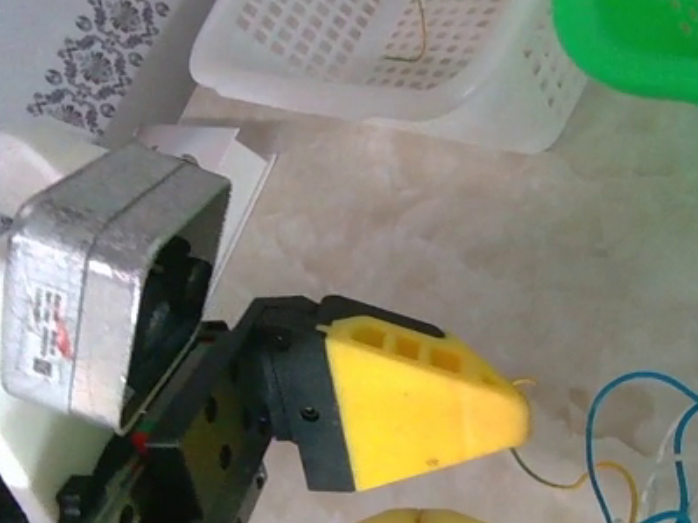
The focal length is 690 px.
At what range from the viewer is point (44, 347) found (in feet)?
0.39

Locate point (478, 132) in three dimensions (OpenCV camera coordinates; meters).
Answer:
(0.062, -0.062, 0.327)

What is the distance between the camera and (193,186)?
13.4 cm

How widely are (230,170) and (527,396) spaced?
29.5 cm

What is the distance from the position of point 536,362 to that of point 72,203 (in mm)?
247

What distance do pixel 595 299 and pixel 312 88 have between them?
16.9cm

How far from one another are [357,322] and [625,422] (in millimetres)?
143

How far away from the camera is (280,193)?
1.695 ft

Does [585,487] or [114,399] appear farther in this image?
[585,487]

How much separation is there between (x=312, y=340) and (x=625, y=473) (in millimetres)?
155

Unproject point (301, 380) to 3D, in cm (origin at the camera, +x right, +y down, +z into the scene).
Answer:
(-1.3, 3.5, 20.1)

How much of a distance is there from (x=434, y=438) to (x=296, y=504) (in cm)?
20.7

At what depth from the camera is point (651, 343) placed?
0.28 m

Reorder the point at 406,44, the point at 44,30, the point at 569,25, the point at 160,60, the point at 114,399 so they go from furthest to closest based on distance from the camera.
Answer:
the point at 160,60 → the point at 44,30 → the point at 406,44 → the point at 569,25 → the point at 114,399

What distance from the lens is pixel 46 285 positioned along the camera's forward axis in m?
0.12

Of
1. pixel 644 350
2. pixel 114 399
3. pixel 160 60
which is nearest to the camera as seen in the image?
pixel 114 399

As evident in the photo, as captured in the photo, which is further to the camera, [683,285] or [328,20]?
[328,20]

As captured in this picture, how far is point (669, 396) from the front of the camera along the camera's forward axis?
26.8 centimetres

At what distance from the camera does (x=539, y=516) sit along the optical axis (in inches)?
11.18

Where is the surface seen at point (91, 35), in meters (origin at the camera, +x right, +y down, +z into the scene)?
(-0.245, -0.216, 0.690)

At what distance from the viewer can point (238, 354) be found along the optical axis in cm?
18.6

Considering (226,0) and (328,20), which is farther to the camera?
(328,20)

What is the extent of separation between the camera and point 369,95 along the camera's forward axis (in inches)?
12.11
